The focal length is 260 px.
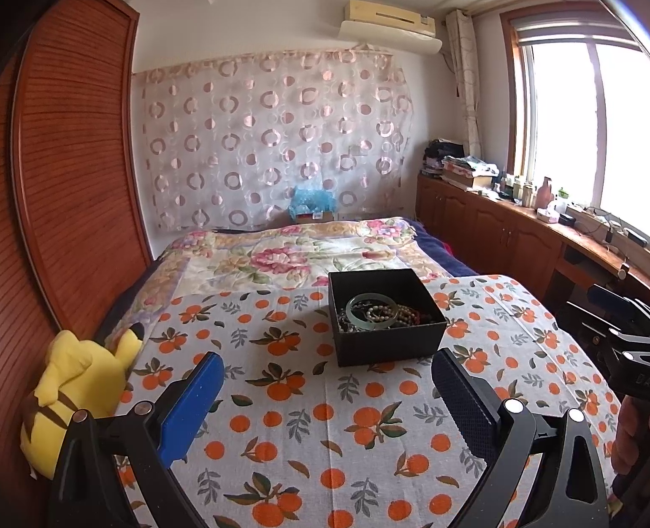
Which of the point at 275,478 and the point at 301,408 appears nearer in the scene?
the point at 275,478

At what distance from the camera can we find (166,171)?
5.757 feet

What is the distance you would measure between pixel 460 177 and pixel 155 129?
2.41m

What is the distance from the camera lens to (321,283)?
0.98 meters

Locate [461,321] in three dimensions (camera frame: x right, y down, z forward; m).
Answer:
(0.207, 0.085, 0.349)

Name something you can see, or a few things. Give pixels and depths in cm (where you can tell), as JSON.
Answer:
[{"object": "ribbed wooden wardrobe", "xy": [75, 182]}, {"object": "broad bed", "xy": [286, 254], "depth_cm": 123.0}, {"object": "woven cloth", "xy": [329, 436], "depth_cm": 20.9}, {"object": "soft yellow plush toy", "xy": [79, 385]}]

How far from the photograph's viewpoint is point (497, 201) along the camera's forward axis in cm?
137.1

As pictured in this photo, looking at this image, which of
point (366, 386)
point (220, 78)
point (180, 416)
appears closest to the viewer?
point (180, 416)

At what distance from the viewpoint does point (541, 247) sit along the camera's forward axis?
1023 millimetres

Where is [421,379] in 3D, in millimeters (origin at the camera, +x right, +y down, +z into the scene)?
(113, 132, 265)

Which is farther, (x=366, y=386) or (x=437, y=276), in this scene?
(x=437, y=276)

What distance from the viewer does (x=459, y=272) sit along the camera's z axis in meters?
1.04

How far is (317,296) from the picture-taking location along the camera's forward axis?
16.28 inches

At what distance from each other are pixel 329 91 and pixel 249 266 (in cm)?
157.1

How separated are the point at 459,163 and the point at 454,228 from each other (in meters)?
0.50

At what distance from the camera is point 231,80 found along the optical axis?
5.137ft

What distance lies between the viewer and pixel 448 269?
107.0cm

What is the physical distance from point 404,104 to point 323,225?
1.41m
